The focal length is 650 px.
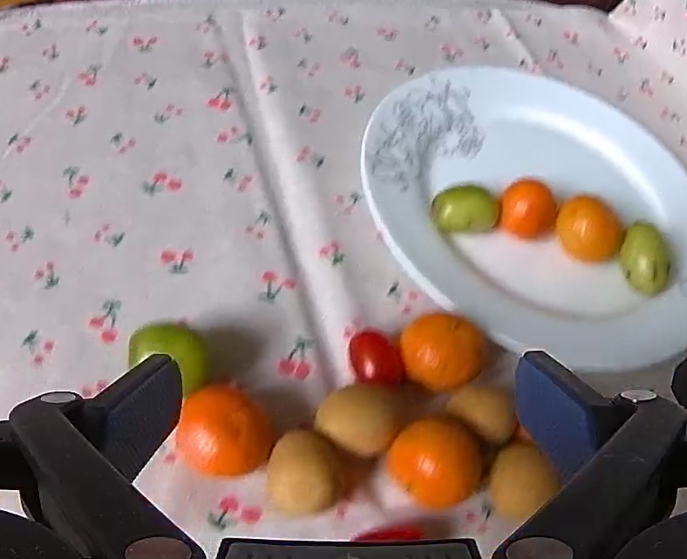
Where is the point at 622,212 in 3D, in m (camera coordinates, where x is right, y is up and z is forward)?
(0.155, 0.035, 0.338)

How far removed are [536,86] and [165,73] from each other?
0.223 m

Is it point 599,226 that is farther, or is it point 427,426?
point 599,226

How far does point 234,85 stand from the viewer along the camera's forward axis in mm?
344

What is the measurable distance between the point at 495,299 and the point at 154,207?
158 millimetres

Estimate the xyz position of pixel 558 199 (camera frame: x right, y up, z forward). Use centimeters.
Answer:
(11.5, 4.1, 33.3)

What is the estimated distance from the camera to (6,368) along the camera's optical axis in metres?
0.227

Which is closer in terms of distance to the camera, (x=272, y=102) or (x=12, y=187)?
(x=12, y=187)

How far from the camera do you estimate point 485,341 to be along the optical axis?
0.832ft

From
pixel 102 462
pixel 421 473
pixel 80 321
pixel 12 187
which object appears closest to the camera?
pixel 102 462

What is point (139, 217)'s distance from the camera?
0.926 feet

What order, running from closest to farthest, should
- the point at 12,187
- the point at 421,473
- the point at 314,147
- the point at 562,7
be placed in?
the point at 421,473, the point at 12,187, the point at 314,147, the point at 562,7

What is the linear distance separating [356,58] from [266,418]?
9.57 inches

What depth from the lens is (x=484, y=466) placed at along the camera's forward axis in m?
0.231

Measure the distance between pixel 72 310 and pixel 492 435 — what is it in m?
0.170

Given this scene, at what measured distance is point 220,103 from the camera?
1.100 ft

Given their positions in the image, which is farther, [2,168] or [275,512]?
[2,168]

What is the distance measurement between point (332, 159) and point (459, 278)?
93 mm

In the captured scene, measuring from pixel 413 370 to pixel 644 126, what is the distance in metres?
0.276

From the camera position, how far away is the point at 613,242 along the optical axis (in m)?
0.295

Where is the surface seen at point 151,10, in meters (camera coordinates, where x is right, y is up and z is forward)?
(-0.120, 0.164, 0.366)

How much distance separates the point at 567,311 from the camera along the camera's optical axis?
0.952 ft

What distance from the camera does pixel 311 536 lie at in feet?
0.705
